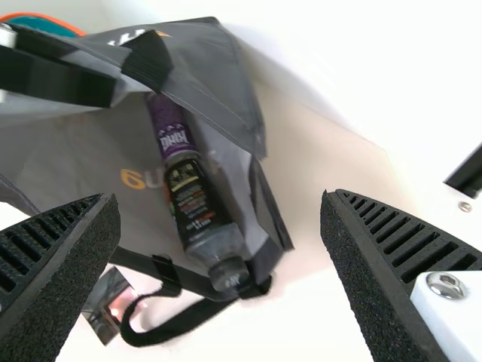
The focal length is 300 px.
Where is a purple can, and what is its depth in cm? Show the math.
Position in the image: (173, 133)
Endpoints: (154, 129), (183, 120)
Size in pixels = √((183 - 154)² + (129 - 120)²) = 30 px
True size ≈ 4.4 cm
Distance = focal length × true size / size in pixels = 300 × 4.4 / 30 = 44.0 cm
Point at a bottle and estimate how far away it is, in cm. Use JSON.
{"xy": [212, 237], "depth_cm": 32.2}
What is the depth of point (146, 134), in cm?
47.2
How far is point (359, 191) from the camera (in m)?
0.407
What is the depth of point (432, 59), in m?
0.307
